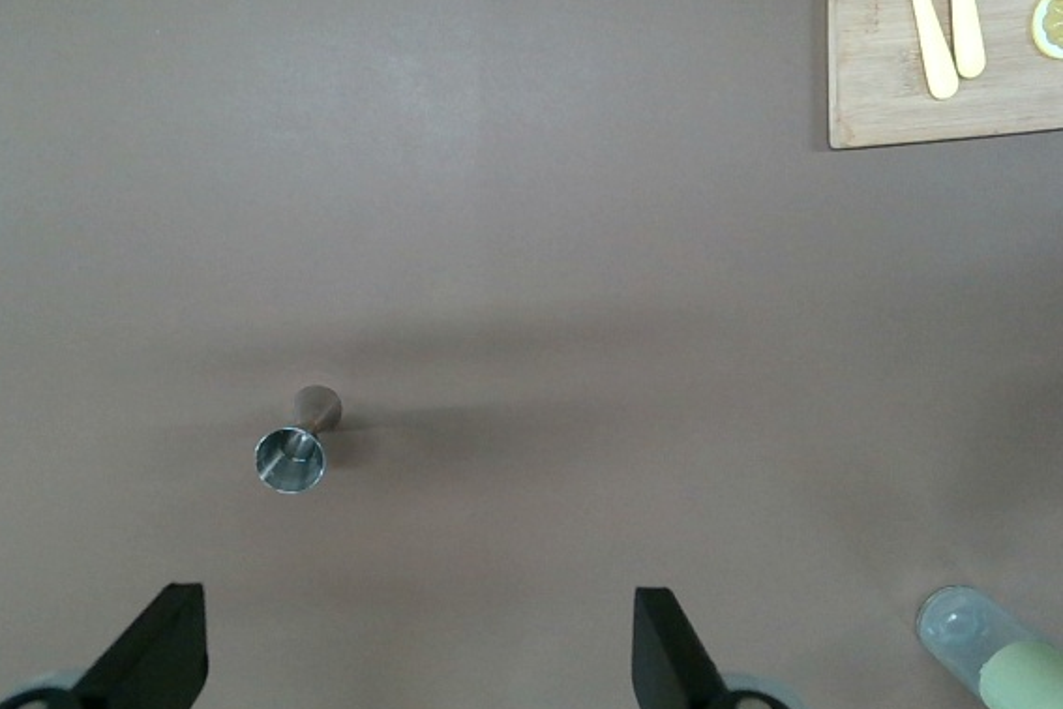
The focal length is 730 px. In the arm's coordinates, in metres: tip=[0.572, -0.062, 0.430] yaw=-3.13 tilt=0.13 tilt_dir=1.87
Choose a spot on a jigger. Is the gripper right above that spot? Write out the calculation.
Jigger: at (297, 445)
Spot straight below the gripper: (436, 286)
Gap right in the image ≈ -0.100 m
Gap up in the image ≈ -0.095 m
Image right, in the arm's axes = (cos(yaw), sin(yaw)) = (cos(-3.13), sin(-3.13)) = (-1.000, -0.012)
Image up, in the arm's axes = (-sin(yaw), cos(yaw)) = (0.012, -1.000)
Move = gap right * image right + gap up * image up = -0.100 * (-1.000, -0.012) + (-0.095) * (0.012, -1.000) = (0.099, 0.096) m
Target = tip + move = (0.572, -0.062) + (0.099, 0.096) = (0.671, 0.034) m
Length of the move = sqrt(0.099^2 + 0.096^2) = 0.138 m
Lined up (within 0.02 m)? 0.138 >= 0.02, so no
